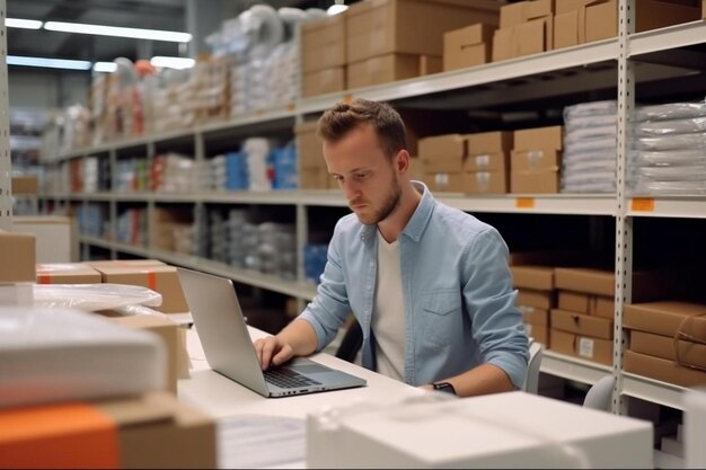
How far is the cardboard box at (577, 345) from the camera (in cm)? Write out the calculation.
Edge pixels: (549, 341), (613, 353)
Real size ≈ 20.9 cm
Size in pixels = √((613 − 549)² + (353 − 341)²) = 65 px
Focal length ≈ 780 px
Depth = focal length × real size / size in pixels = 780 × 20.9 / 65 = 250.8 cm
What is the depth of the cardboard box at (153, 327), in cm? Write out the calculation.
Edge pixels: (110, 316), (175, 394)
Real size ≈ 18.0 cm
Size in pixels = √((175 − 110)² + (394 − 316)²) = 102 px
Depth = focal length × real size / size in pixels = 780 × 18.0 / 102 = 137.6 cm
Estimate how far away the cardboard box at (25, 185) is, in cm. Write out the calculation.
Edge pixels: (11, 184), (38, 184)
Real size ≈ 19.0 cm
Size in pixels = 38 − 11 = 27 px
Depth = focal length × real size / size in pixels = 780 × 19.0 / 27 = 548.9 cm
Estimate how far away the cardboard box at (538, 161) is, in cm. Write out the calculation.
Edge pixels: (510, 161), (560, 158)
Real size ≈ 17.0 cm
Size in pixels = √((560 − 510)² + (161 − 158)²) = 50 px
Depth = focal length × real size / size in pixels = 780 × 17.0 / 50 = 265.2 cm
